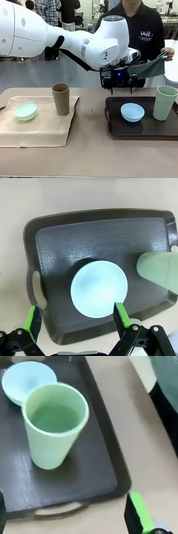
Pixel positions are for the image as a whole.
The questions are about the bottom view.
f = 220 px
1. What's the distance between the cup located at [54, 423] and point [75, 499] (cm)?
14.4 centimetres.
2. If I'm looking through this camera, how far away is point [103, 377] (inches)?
21.9 inches.
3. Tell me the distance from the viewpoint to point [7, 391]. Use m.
0.405 metres.
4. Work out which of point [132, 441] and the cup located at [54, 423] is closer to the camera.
The cup located at [54, 423].
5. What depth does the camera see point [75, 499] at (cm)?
40.0 centimetres.
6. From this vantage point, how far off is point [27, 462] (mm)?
408 millimetres.
